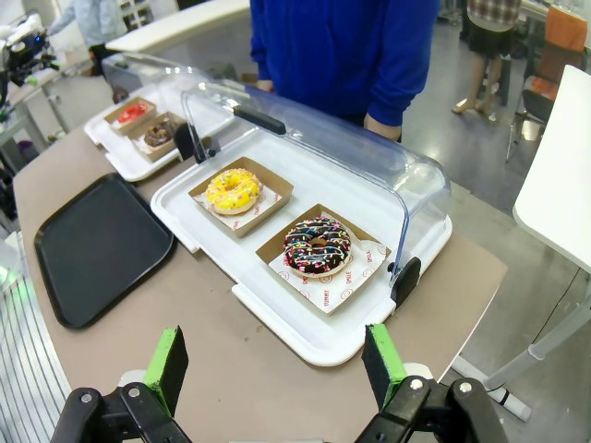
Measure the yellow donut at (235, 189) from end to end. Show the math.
True size ≈ 8.7 cm
Opposite edges: (211, 205), (256, 178)
Size in the image = √((256 − 211)² + (205 − 178)²) = 52 px
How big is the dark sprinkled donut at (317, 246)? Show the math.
True size ≈ 9.0 cm
Opposite edges: (286, 256), (349, 237)
Size in the image = √((349 − 286)² + (256 − 237)²) = 66 px
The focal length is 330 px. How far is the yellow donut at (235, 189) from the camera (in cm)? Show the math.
Depth = focal length × true size ÷ size in the image = 330 × 8.7 ÷ 52 = 55.2 cm
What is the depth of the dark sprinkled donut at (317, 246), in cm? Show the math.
Depth = focal length × true size ÷ size in the image = 330 × 9.0 ÷ 66 = 45.0 cm
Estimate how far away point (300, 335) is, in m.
0.388
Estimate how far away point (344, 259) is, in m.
0.442
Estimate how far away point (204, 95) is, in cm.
47.8
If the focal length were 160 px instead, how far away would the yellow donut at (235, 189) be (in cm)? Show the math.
Depth = focal length × true size ÷ size in the image = 160 × 8.7 ÷ 52 = 26.8 cm
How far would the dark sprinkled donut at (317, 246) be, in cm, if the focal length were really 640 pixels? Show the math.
Depth = focal length × true size ÷ size in the image = 640 × 9.0 ÷ 66 = 87.3 cm
